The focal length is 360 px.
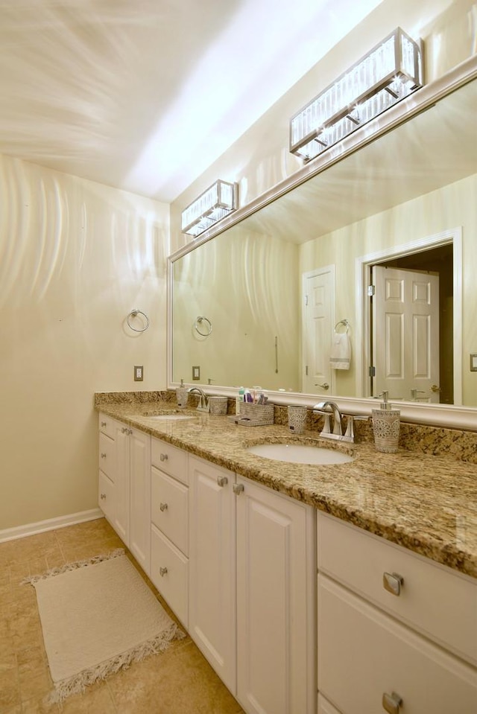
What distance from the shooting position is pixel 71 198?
8.13ft

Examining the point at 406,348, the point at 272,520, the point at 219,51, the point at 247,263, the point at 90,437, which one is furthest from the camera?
the point at 90,437

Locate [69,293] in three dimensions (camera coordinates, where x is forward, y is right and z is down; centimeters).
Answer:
(246, -116, -43)

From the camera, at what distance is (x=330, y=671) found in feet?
2.50

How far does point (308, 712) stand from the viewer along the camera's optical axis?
82 cm

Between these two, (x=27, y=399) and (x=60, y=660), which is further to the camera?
(x=27, y=399)

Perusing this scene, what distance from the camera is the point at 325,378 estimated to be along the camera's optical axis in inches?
61.0

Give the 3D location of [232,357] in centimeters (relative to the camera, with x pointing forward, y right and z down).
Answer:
(224, -3, 0)

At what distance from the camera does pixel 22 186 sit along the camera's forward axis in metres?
2.30

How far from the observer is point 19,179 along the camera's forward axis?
229cm

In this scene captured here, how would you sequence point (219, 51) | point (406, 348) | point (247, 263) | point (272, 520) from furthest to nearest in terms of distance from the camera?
point (247, 263)
point (219, 51)
point (406, 348)
point (272, 520)

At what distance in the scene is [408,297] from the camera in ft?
4.05

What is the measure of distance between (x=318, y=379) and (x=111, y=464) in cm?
144

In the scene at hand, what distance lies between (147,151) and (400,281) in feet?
5.88

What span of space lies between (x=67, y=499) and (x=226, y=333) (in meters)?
1.57

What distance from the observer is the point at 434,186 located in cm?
115

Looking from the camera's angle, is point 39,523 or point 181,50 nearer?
point 181,50

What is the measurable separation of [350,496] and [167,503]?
95 cm

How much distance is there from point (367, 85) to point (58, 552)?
271 cm

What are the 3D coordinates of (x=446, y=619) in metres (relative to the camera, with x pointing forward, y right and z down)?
(0.56, 0.33, 0.41)

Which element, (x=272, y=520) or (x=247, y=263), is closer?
(x=272, y=520)

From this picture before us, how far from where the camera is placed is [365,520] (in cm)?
67

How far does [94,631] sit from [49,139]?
8.33 ft
